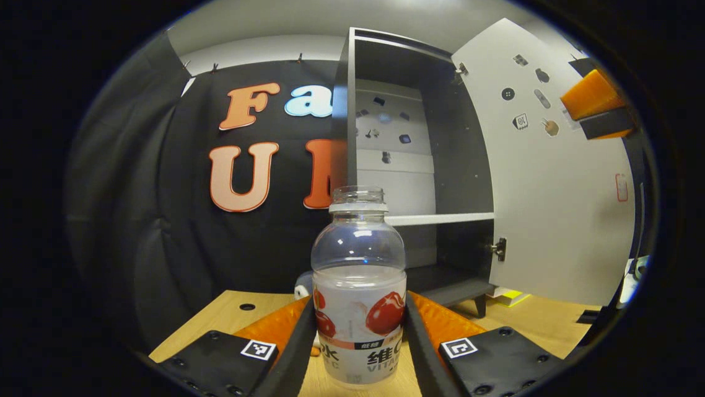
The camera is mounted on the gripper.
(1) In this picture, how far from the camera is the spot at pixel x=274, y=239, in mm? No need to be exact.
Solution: 664 mm.
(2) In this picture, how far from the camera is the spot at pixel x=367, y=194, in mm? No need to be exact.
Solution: 117 mm.
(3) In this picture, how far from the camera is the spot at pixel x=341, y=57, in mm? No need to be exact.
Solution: 441 mm.
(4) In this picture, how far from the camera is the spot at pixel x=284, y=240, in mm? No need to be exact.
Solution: 669 mm.
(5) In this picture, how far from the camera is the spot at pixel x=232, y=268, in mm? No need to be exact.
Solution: 632 mm.
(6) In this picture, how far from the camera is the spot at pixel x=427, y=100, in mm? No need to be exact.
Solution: 649 mm.
